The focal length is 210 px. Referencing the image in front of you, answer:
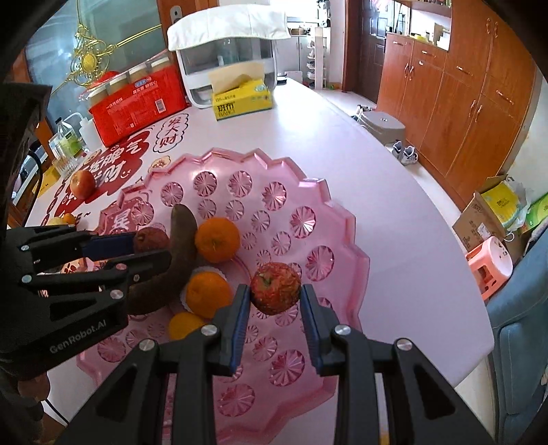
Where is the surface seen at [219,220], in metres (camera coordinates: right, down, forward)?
(-0.053, -0.014, 0.196)

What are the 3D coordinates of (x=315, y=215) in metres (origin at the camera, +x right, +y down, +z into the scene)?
(0.035, -0.017, 0.176)

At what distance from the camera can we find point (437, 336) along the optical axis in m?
0.150

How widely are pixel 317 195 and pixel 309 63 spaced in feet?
10.891

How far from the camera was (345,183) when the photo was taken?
273mm

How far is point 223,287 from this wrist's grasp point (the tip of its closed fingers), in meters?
0.057

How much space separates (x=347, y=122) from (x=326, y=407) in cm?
47.3

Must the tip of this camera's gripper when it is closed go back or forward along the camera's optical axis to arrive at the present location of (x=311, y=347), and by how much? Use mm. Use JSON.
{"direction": "back", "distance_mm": 51}

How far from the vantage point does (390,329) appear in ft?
0.541

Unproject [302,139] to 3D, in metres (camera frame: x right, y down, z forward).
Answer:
(0.050, -0.171, 0.342)

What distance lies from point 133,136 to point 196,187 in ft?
1.518

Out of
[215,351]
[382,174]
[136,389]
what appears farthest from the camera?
[382,174]

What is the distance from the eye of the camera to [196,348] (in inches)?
2.57

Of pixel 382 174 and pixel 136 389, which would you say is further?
pixel 382 174

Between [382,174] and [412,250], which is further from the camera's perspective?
[382,174]

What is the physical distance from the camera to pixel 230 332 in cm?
7.7

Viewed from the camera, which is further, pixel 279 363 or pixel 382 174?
pixel 382 174

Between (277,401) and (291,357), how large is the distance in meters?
0.033

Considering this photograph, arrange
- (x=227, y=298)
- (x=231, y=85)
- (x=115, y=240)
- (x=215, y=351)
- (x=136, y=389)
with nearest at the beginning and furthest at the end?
1. (x=136, y=389)
2. (x=215, y=351)
3. (x=115, y=240)
4. (x=227, y=298)
5. (x=231, y=85)

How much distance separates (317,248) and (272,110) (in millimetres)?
396

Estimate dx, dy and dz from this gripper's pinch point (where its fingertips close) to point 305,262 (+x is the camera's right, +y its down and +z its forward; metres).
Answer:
(0.024, -0.014, 0.043)

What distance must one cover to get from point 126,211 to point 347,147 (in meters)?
0.347

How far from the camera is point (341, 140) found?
0.338 m

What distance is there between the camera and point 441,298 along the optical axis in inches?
6.76

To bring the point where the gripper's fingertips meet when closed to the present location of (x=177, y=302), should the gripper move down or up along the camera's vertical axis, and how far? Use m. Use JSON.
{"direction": "down", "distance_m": 0.031}

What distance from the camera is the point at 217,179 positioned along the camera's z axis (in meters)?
0.223

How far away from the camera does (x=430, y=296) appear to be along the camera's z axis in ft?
0.576
